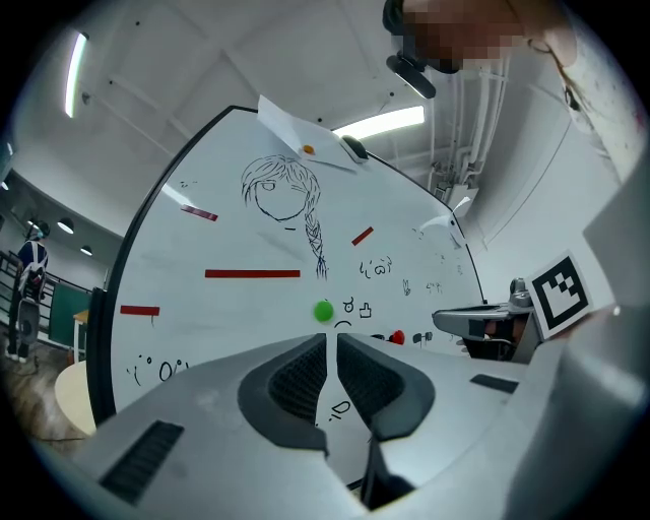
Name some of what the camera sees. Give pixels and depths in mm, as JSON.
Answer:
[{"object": "braid", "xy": [315, 238], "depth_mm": 261}]

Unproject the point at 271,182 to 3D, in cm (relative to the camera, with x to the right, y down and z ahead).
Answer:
(-10.7, -14.9, 26.6)

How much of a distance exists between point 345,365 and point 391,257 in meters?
0.282

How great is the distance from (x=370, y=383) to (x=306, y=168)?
386mm

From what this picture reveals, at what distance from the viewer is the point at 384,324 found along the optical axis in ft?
0.839

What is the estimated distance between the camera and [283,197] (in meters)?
0.264

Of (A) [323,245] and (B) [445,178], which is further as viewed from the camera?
(B) [445,178]

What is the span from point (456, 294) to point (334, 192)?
511 mm

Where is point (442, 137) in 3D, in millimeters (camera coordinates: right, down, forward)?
(1860, -1988, 1739)

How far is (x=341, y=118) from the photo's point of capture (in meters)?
1.784

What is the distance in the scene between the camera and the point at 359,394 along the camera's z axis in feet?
0.260

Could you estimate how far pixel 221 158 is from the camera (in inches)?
9.28

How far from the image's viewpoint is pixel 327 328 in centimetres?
21.1

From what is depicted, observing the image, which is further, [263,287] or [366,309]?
[366,309]

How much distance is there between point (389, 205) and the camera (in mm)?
418

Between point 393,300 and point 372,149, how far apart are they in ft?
8.697

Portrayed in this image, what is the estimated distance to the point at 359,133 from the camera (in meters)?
1.319

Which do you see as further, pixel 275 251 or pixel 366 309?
pixel 366 309
